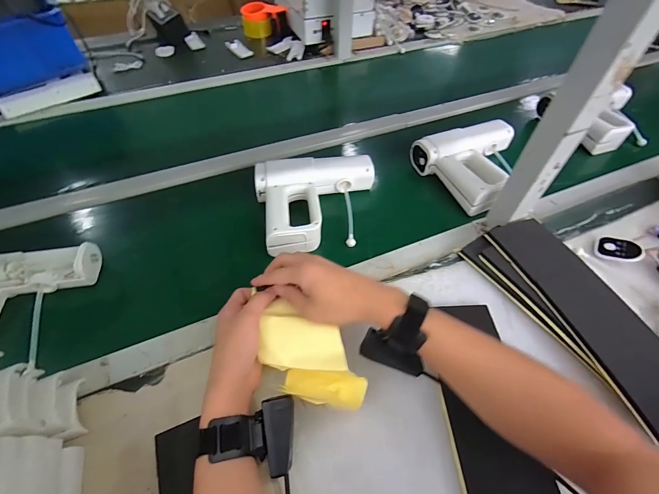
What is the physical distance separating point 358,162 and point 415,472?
46.6 cm

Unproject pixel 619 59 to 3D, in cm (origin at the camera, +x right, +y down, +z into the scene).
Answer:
(29.2, -18.9, 32.5)

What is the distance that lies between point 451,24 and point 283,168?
0.961m

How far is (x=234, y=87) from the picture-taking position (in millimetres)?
1000

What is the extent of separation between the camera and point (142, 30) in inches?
39.24

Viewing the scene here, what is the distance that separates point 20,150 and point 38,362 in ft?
2.547

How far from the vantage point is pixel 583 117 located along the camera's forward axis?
375mm

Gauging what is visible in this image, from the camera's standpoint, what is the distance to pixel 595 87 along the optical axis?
0.345 meters

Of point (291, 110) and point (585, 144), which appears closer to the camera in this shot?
point (585, 144)

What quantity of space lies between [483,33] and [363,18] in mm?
443

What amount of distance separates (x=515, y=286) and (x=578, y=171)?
0.460 metres

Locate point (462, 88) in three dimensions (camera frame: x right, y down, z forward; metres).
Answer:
(0.525, -0.629, 1.278)

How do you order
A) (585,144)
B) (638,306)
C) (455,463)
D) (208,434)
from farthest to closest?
1. (585,144)
2. (638,306)
3. (455,463)
4. (208,434)

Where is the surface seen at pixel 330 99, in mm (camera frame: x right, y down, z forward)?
(2, -482, 1055)

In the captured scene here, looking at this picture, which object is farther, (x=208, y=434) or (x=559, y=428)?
(x=208, y=434)

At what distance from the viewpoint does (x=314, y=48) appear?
0.969 metres

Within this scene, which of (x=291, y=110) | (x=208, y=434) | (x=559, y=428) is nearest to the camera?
(x=559, y=428)

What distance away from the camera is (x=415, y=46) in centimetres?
102.0

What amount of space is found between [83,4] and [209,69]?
1.235 meters

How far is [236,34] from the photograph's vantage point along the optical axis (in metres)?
1.042

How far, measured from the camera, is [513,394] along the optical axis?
280mm

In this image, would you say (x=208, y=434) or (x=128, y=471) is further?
(x=128, y=471)

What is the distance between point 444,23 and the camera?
1.096 m
